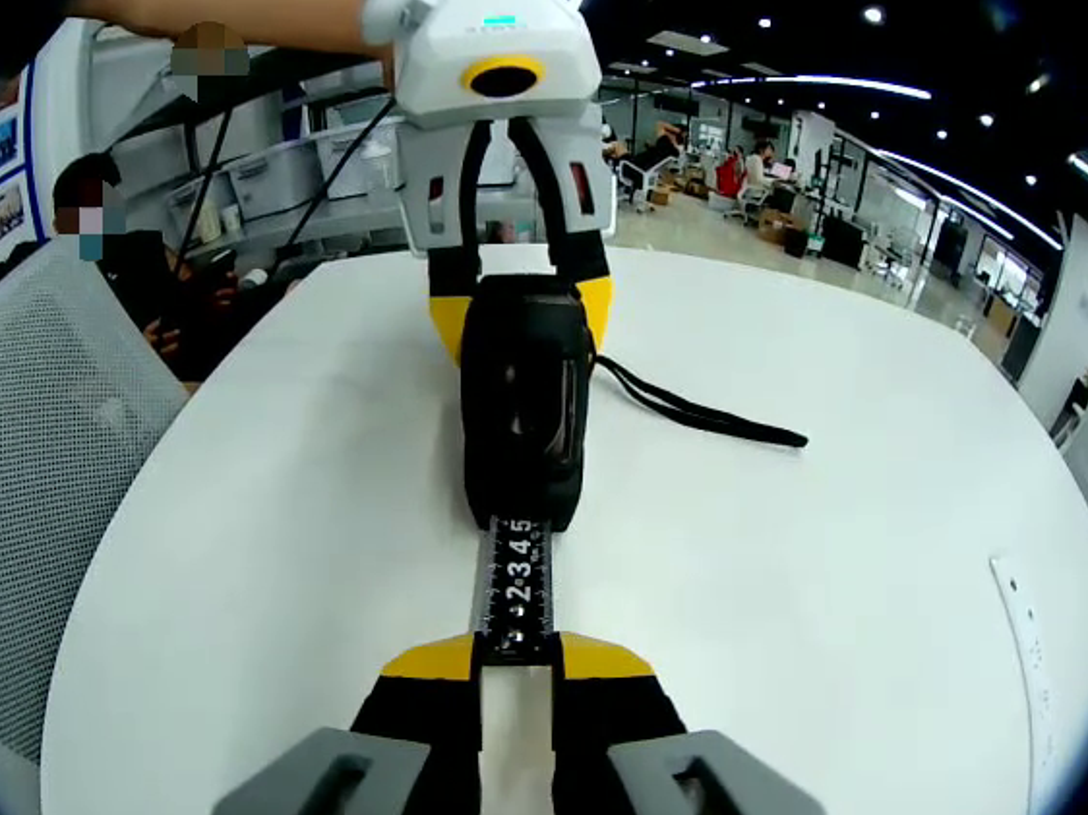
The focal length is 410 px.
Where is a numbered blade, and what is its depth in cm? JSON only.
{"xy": [517, 608], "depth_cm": 12.3}
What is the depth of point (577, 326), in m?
0.131
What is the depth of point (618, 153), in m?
3.259
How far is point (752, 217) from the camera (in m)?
3.597
